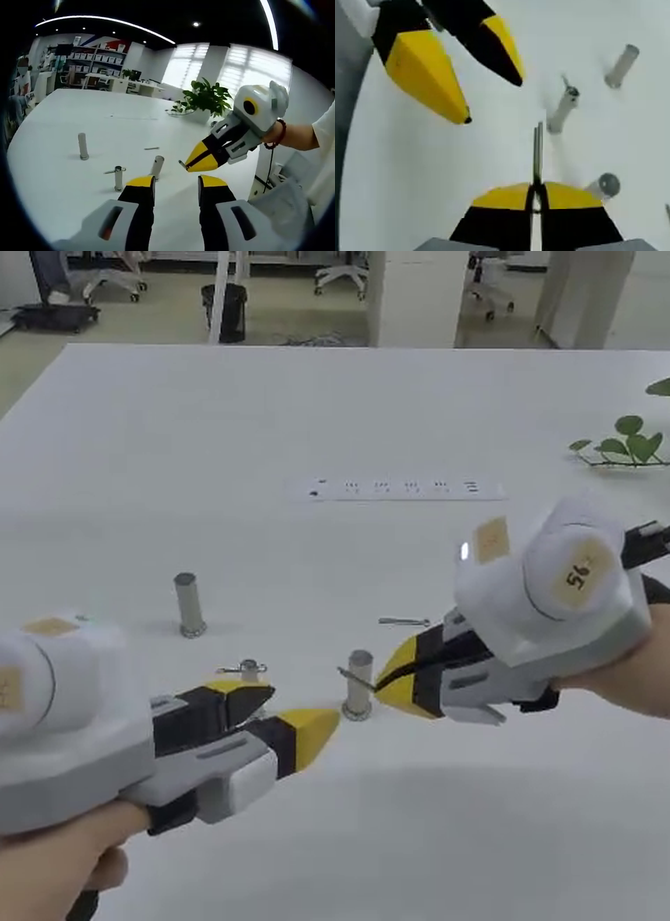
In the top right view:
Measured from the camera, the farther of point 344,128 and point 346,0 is point 344,128.
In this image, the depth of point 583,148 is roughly 24.8 cm.
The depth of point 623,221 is 20.8 cm.
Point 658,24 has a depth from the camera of 42.6 cm.
